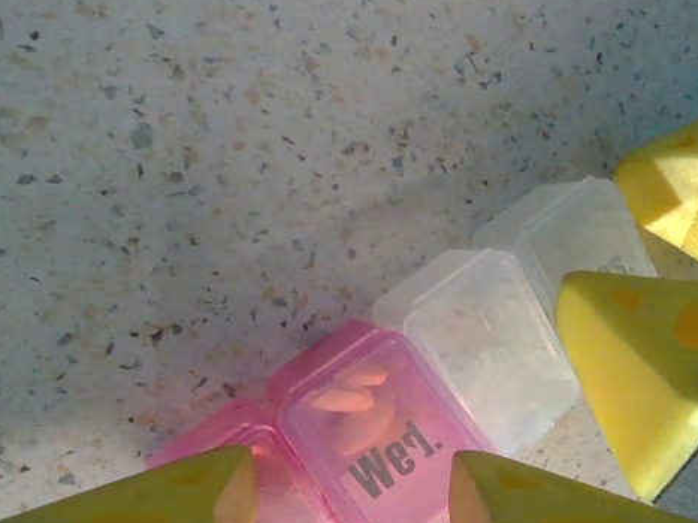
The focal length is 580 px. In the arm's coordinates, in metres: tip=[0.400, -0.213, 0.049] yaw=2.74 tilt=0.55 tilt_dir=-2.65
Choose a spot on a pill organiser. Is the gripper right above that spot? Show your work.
Pill organiser: at (371, 420)
Going straight down, the gripper lands at: (326, 452)
Gap right in the picture ≈ 0.009 m
Gap up in the picture ≈ 0.005 m
Picture right, in the arm's axes = (cos(yaw), sin(yaw)) = (cos(2.74), sin(2.74)) = (-0.920, 0.391)
Picture up, in the arm's axes = (-sin(yaw), cos(yaw)) = (-0.391, -0.920)
Move = gap right * picture right + gap up * picture up = 0.009 * (-0.920, 0.391) + 0.005 * (-0.391, -0.920) = (-0.010, -0.001) m
New position = tip + move = (0.400, -0.213) + (-0.010, -0.001) = (0.390, -0.214) m
Distance to move = sqrt((-0.010)^2 + (-0.001)^2) = 0.010 m
Lined up (within 0.02 m)? 0.010 < 0.02, so yes
